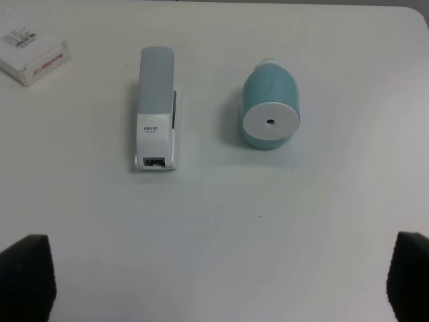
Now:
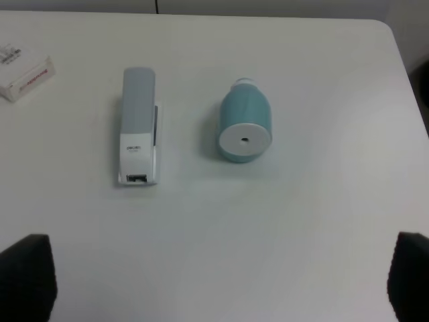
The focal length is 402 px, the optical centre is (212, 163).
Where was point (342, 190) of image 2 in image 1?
[375, 178]
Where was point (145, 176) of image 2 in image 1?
[163, 159]
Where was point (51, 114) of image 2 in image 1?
[66, 99]
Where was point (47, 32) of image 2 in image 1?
[63, 19]
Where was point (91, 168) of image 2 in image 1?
[106, 153]
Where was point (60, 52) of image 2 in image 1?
[76, 38]
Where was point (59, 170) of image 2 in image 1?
[73, 155]
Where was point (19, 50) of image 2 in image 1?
[34, 34]
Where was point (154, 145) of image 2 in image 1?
[173, 128]
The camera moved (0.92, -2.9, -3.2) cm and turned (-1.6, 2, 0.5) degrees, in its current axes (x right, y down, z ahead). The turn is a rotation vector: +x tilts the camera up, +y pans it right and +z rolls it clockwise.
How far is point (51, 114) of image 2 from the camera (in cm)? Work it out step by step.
Match in image 1: (66, 99)
Lens distortion: small
Without the rotation = (66, 99) rotated by (1.6, -2, -0.5) degrees = (49, 88)
Disparity in y = 88 - 114 = -26 px
Pixels from centre = 88 - 163 = -75 px
Depth = (focal length × move down - pixels from centre × move ahead) / disparity = (402 × (-2.9) - (-75) × (-3.2)) / (-26) = (-1165.8 - 240) / (-26) = -1405.8 / (-26) = 54.1 cm
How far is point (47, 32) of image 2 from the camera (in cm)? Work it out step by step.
Match in image 1: (63, 19)
Lens distortion: small
Without the rotation = (63, 19) rotated by (1.6, -2, -0.5) degrees = (44, 6)
Disparity in y = 6 - 32 = -26 px
Pixels from centre = 6 - 163 = -157 px
Depth = (focal length × move down - pixels from centre × move ahead) / disparity = (402 × (-2.9) - (-157) × (-3.2)) / (-26) = (-1165.8 - 502.4) / (-26) = -1668.2 / (-26) = 64.2 cm
